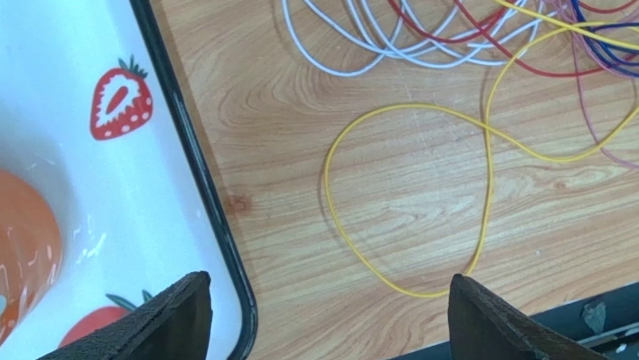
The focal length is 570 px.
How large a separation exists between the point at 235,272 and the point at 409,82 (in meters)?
0.14

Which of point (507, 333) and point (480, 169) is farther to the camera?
point (480, 169)

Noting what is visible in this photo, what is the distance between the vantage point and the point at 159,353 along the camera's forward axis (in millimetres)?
101

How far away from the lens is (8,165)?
11.54 inches

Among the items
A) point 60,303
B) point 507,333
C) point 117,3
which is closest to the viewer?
point 507,333

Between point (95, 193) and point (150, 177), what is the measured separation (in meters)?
0.03

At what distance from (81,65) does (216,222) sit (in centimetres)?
10.2

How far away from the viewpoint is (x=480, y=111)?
31.8cm

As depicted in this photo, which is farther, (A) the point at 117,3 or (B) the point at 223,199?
(B) the point at 223,199

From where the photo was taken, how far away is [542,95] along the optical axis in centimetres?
32.0

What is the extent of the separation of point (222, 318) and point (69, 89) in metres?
0.14

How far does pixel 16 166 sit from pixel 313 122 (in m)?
0.15

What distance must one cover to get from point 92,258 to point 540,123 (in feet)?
0.85

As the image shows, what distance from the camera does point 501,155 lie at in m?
0.32

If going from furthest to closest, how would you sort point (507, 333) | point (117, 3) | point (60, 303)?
point (60, 303)
point (117, 3)
point (507, 333)

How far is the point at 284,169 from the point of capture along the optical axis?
0.31 metres

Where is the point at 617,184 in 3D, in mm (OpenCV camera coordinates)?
(177, 3, 334)

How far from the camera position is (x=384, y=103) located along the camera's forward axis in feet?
1.02

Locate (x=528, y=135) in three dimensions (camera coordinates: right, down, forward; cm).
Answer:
(11.9, -2.5, 32.3)

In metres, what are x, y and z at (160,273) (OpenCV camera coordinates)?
(-0.086, 0.051, 0.309)

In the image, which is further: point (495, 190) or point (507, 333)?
point (495, 190)

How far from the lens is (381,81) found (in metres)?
0.31

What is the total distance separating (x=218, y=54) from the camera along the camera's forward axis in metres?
0.30
